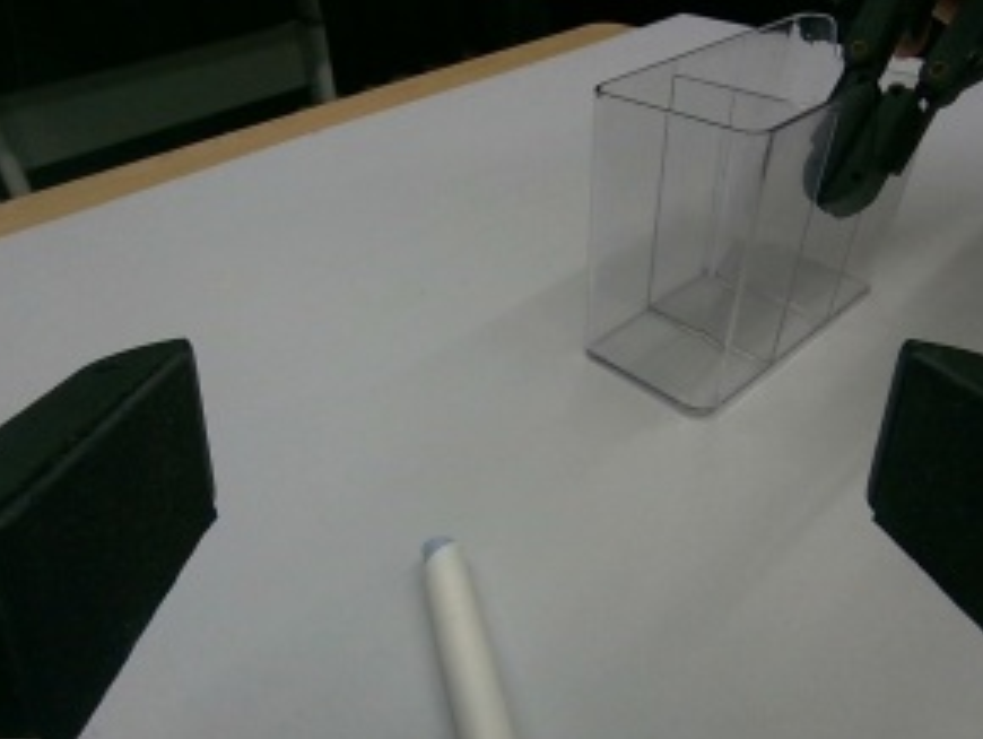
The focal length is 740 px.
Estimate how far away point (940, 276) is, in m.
0.330
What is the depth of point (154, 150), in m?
1.681
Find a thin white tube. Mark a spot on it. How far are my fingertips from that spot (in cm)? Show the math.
Where the fingertips would meet: at (553, 417), depth ≈ 11.2 cm
Thin white tube: at (486, 733), depth ≈ 17.2 cm
Ahead = object depth - fingertip depth = 17.2 - 11.2 = 6.0 cm
Right of the fingertips ≈ -1.0 cm
Down from the fingertips ≈ 7.5 cm
Straight-line distance = sqrt(ahead^2 + right^2 + down^2) = sqrt(6.0^2 + (-1.0)^2 + 7.5^2) = 9.7 cm
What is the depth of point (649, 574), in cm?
21.6
